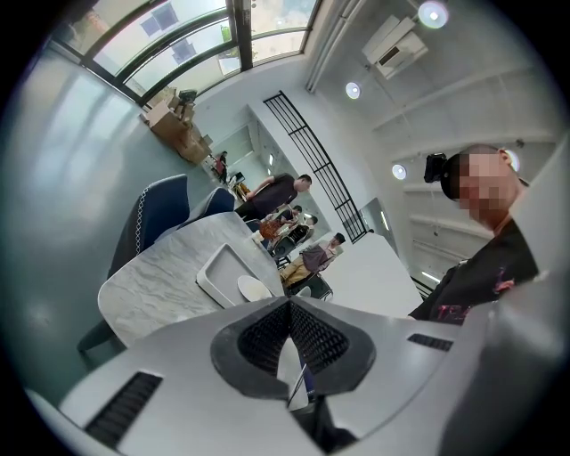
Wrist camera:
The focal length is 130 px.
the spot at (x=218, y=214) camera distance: 0.72 m
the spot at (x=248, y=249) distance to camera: 0.81 m
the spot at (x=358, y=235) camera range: 4.73 m
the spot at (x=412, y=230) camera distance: 4.37 m
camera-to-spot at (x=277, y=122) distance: 3.55 m
